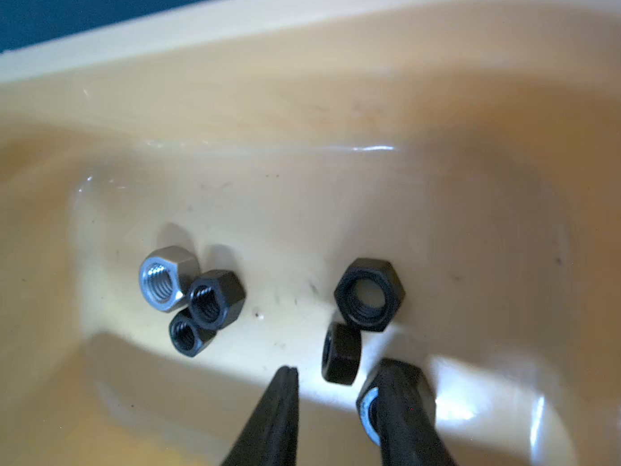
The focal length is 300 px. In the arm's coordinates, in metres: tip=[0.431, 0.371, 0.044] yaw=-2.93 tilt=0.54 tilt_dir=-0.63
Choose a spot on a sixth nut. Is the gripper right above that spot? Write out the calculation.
Sixth nut: at (368, 411)
Where the gripper would land: (340, 374)
Gap right in the picture: about 0.009 m
Gap up in the picture: about -0.010 m
Picture right, in the arm's axes = (cos(yaw), sin(yaw)) = (cos(-2.93), sin(-2.93)) = (-0.978, -0.210)
Picture up, in the arm's axes = (-sin(yaw), cos(yaw)) = (0.210, -0.978)
Move = gap right * picture right + gap up * picture up = 0.009 * (-0.978, -0.210) + (-0.010) * (0.210, -0.978) = (-0.011, 0.008) m
Target = tip + move = (0.431, 0.371) + (-0.011, 0.008) = (0.420, 0.379) m
Length of the move = sqrt((-0.011)^2 + 0.008^2) = 0.014 m
Lined up (within 0.02 m)? 0.014 < 0.02, so yes
